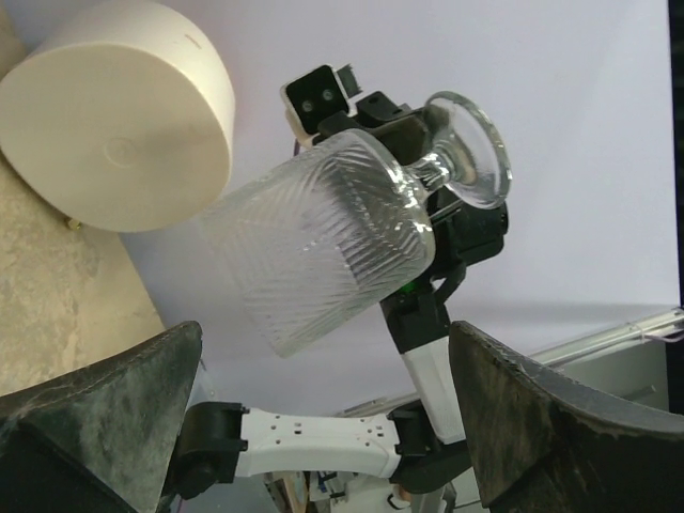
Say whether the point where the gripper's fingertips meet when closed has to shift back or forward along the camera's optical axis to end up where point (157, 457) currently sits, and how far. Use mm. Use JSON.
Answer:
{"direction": "back", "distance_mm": 35}

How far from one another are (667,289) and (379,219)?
0.884m

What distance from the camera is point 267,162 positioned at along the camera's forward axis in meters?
0.679

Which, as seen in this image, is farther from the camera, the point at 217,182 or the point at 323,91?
the point at 217,182

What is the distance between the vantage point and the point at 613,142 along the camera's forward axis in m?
0.690

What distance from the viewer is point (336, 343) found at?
0.794 meters

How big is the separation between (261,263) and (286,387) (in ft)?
2.398

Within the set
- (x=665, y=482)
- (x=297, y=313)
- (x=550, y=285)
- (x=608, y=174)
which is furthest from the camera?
(x=550, y=285)

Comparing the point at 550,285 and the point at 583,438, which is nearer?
the point at 583,438

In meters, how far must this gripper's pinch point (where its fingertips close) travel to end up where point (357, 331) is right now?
0.650

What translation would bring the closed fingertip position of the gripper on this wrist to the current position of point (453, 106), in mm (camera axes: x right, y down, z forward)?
(53, -90, 27)

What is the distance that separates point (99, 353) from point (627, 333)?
2.949 feet

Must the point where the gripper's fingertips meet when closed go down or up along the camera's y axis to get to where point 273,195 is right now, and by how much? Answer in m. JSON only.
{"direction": "up", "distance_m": 0.047}

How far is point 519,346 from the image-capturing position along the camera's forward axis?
0.819 meters

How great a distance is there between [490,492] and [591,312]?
2.694ft

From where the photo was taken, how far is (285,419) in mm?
506

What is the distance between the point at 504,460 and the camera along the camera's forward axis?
97 millimetres

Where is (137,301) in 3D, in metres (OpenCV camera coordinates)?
(-0.330, 0.066, 0.648)

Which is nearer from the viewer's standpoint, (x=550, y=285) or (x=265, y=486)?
(x=550, y=285)

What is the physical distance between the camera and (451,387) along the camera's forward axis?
44.4 centimetres

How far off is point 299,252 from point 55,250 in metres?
0.495

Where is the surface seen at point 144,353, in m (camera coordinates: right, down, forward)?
(-0.053, 0.024, 0.108)

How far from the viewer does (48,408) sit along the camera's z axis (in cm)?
7.2

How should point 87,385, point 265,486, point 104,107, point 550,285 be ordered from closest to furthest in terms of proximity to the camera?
1. point 87,385
2. point 104,107
3. point 550,285
4. point 265,486

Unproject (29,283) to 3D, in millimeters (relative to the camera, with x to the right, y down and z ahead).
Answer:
(-347, 26, 448)

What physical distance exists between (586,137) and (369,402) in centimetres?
62.5

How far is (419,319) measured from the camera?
0.380 meters
